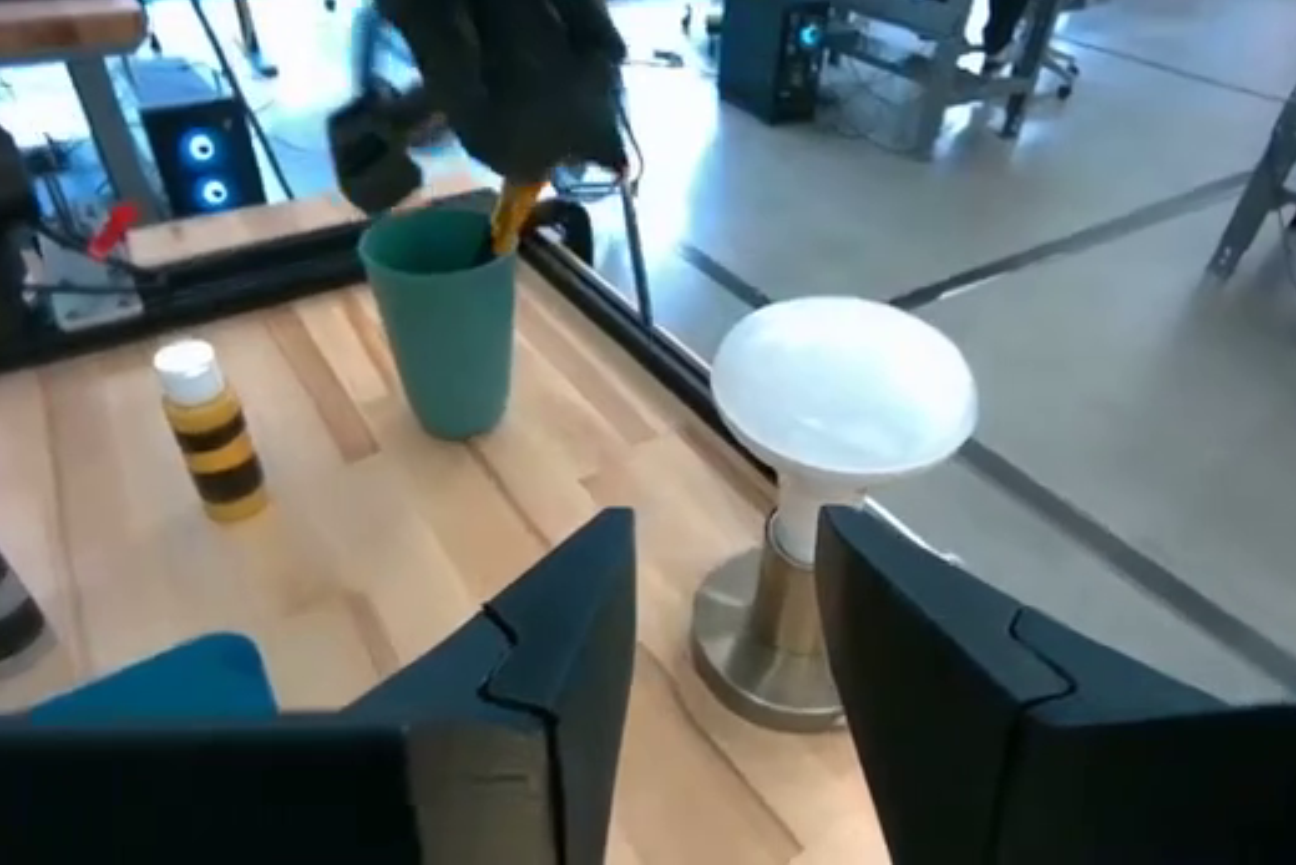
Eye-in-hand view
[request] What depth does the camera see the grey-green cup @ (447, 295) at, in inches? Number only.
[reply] 17.0
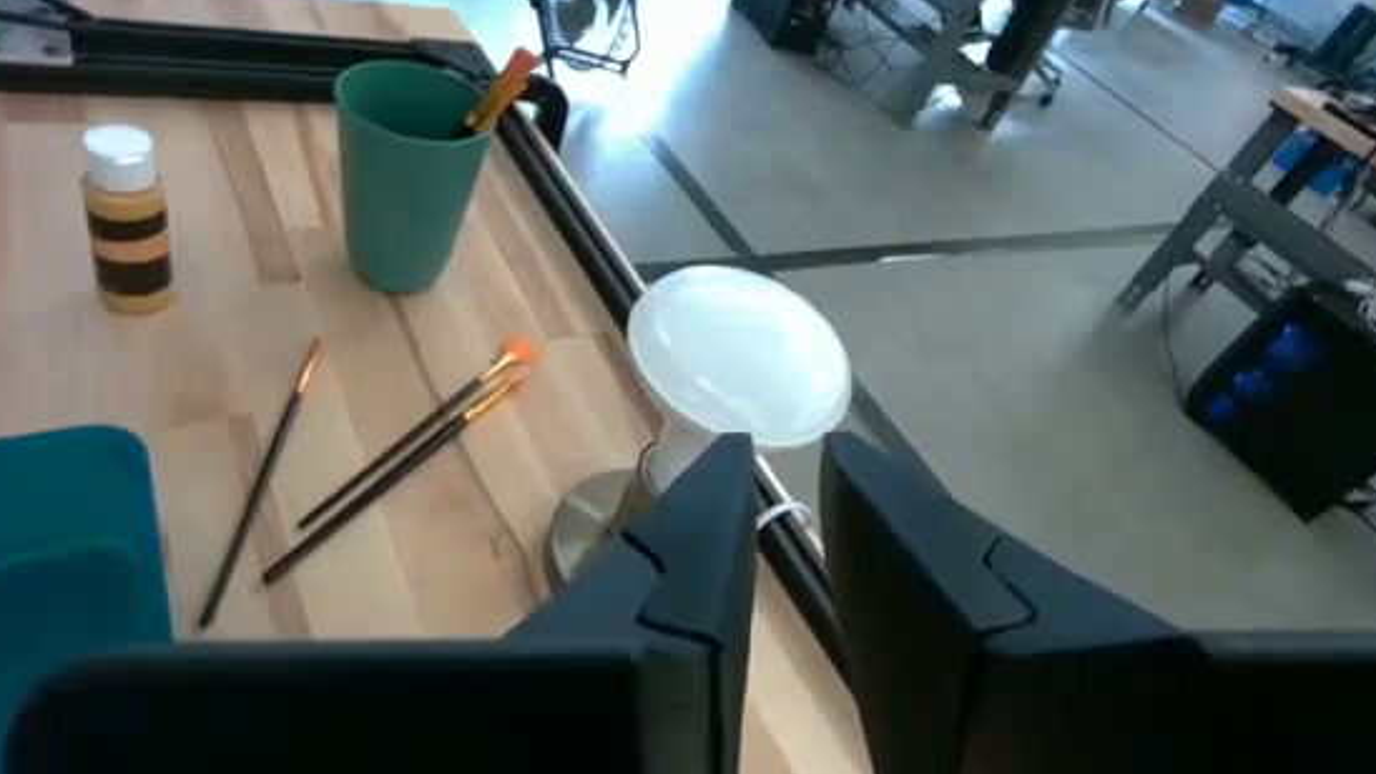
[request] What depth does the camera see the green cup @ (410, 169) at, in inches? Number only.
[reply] 17.6
